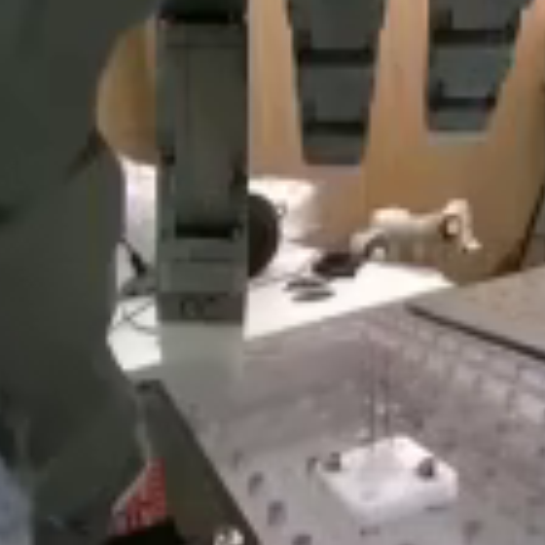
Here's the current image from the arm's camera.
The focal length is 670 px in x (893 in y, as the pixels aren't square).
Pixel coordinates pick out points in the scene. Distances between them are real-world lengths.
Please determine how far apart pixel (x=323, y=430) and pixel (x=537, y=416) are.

8.9 cm

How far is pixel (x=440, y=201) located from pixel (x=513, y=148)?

43.7 cm

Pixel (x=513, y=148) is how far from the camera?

308.2 cm

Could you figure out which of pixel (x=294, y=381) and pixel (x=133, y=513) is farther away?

pixel (x=294, y=381)

